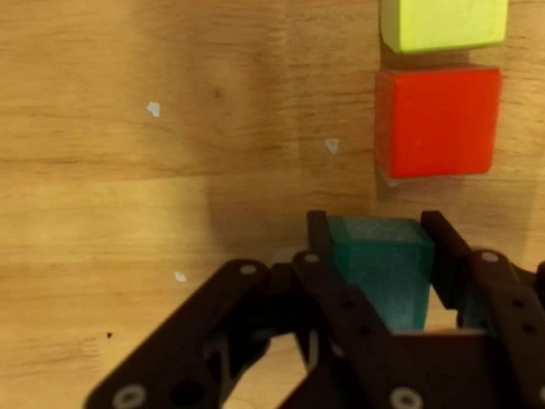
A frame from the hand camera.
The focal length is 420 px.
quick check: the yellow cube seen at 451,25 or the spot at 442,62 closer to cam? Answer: yellow cube seen at 451,25
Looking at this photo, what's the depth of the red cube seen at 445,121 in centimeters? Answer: 14.1
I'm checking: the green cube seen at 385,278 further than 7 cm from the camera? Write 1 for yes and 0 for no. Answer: 1
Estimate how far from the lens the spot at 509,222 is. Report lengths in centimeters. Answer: 18.5
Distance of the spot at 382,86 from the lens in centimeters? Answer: 15.5
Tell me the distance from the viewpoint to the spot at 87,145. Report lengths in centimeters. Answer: 18.0
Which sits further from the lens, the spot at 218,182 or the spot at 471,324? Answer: spot at 218,182
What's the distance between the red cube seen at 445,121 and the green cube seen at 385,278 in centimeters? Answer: 5.9
